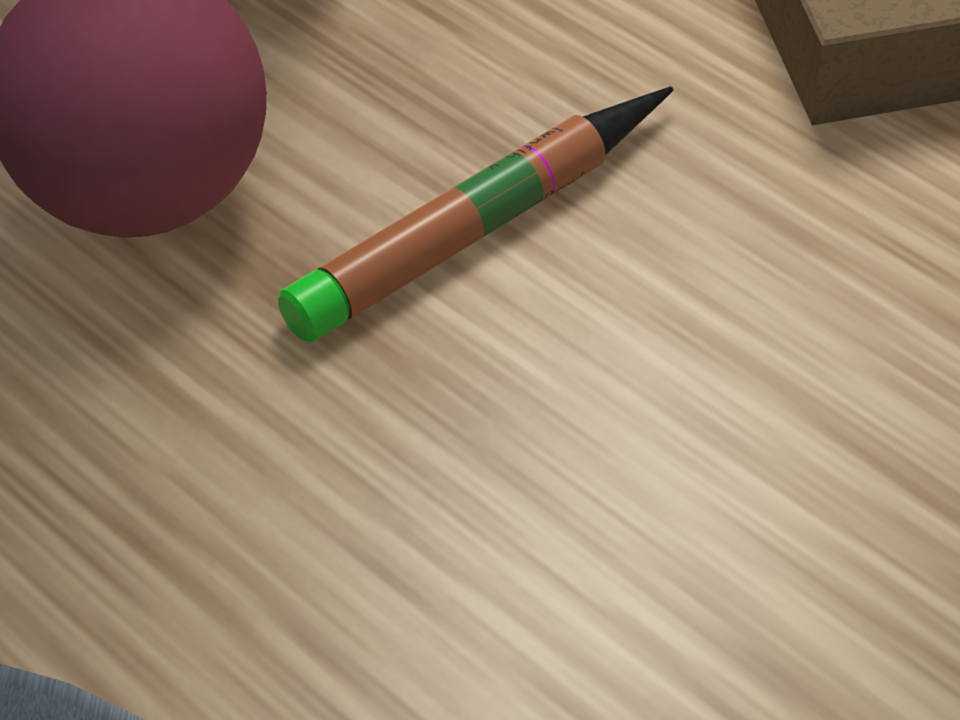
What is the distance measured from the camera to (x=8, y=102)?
40.6 cm

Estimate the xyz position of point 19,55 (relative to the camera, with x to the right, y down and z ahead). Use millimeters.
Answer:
(-89, -59, 404)

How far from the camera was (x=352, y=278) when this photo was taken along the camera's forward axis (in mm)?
415

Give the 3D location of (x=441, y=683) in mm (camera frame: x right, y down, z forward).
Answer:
(-7, 57, 368)

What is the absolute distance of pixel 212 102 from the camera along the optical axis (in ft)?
1.333

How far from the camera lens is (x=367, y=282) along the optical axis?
417mm

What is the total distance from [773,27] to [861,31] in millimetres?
35

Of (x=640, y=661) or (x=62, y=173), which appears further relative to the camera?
(x=62, y=173)

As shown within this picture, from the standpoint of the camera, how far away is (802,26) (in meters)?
0.449

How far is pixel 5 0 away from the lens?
49.1 cm

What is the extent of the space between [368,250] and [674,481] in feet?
0.255

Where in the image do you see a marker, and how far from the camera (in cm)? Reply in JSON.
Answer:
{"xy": [457, 218], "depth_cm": 42.6}

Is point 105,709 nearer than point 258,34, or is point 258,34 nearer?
point 105,709

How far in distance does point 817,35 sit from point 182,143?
135 millimetres

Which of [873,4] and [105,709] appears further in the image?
[873,4]

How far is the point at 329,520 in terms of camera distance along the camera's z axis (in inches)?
15.41

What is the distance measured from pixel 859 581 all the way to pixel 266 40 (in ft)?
0.627

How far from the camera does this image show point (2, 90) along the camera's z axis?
407 millimetres
